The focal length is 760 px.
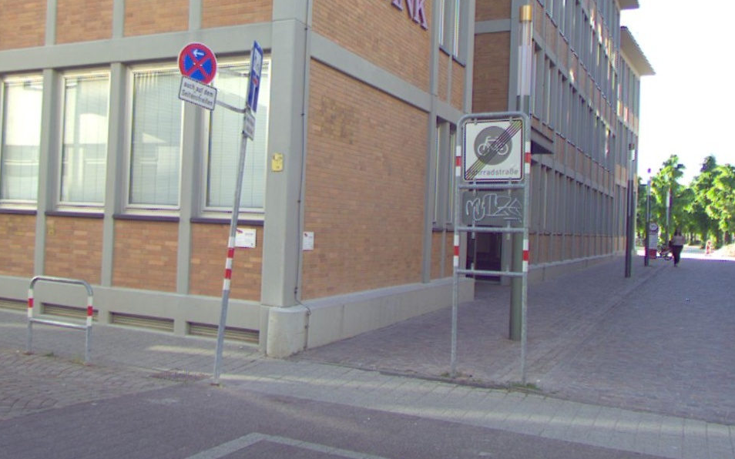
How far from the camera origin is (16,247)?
1046 centimetres

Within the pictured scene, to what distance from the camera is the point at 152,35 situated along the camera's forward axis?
31.1ft

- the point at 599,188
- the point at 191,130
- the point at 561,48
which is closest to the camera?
the point at 191,130

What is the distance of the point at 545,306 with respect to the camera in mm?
15331

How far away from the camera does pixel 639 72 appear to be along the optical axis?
5614 cm

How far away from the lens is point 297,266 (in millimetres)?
8964

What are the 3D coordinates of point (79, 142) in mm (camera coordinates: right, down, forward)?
(-3987, -1170, 10160)

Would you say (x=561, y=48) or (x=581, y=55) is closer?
(x=561, y=48)

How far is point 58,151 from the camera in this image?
1031 centimetres

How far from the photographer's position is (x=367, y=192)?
11140 millimetres

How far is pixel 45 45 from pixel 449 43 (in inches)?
302

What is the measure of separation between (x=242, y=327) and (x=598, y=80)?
94.0 ft

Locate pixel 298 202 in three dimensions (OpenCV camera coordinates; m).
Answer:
(-0.81, -0.30, 8.91)

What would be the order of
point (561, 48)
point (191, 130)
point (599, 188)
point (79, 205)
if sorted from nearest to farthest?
point (191, 130) → point (79, 205) → point (561, 48) → point (599, 188)

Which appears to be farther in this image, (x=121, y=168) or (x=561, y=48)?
(x=561, y=48)

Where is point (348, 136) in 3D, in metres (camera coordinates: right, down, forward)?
(-0.27, -1.21, 10.43)

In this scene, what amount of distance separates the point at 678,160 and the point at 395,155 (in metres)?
75.7

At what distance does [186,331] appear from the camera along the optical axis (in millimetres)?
9288

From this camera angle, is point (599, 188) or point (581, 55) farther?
point (599, 188)

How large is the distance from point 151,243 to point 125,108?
1804 mm

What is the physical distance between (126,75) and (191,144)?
1.48m

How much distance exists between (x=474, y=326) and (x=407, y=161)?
2.77 metres

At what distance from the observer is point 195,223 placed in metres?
9.29
